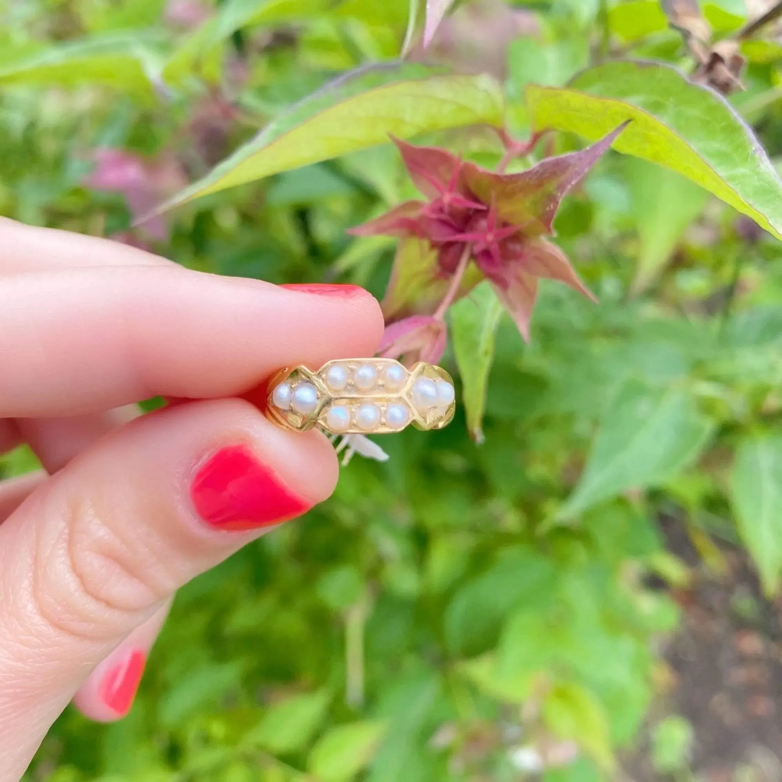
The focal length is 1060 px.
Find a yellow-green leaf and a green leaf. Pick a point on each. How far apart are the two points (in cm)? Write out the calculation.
Yellow-green leaf: pixel (474, 349), depth ~ 13.8 cm
Green leaf: pixel (355, 122), depth ~ 13.2 cm
Offset in the image plane ~ 3.2 cm
Depth offset = 13.8 - 13.2 = 0.6 cm
Distance = sqrt(offset in the image plane**2 + depth offset**2) = sqrt(3.2**2 + 0.6**2) = 3.3 cm
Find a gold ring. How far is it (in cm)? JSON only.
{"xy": [362, 397], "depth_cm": 13.4}
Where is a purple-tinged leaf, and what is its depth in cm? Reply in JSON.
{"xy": [535, 186], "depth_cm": 12.3}
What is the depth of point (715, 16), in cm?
15.0
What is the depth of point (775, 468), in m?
0.189
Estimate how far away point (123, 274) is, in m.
0.148
